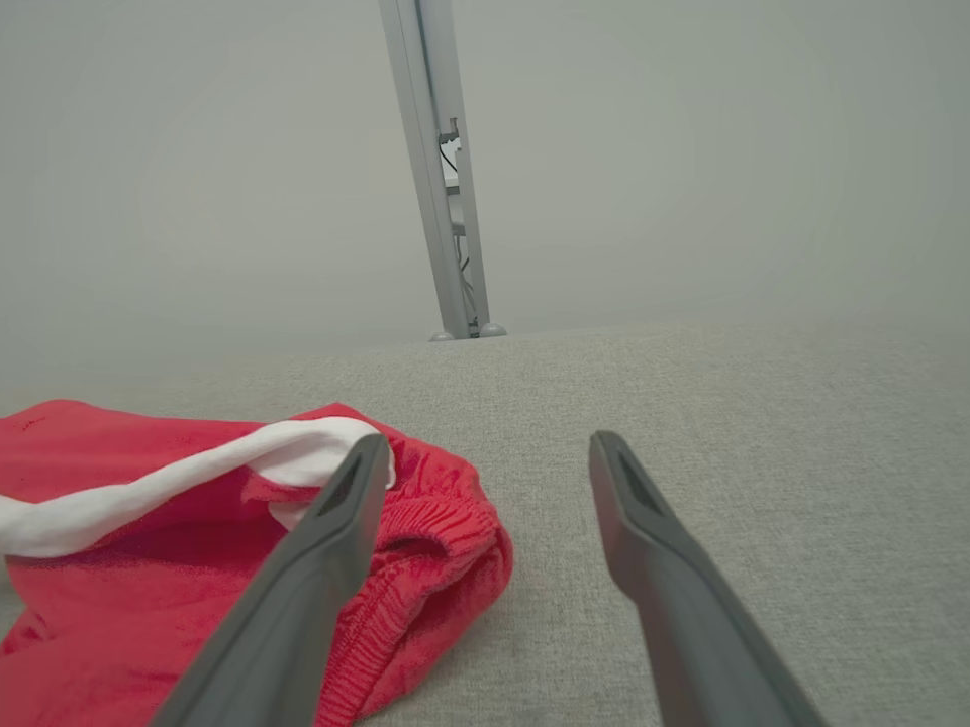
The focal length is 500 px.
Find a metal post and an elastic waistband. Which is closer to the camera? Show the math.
Metal post: pixel (442, 203), depth ~ 62.8 cm
Elastic waistband: pixel (431, 545), depth ~ 15.0 cm
Comparison: 15.0 < 62.8
Closer to the camera: elastic waistband
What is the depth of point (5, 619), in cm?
20.3
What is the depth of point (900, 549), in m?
0.19
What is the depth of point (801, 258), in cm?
63.3
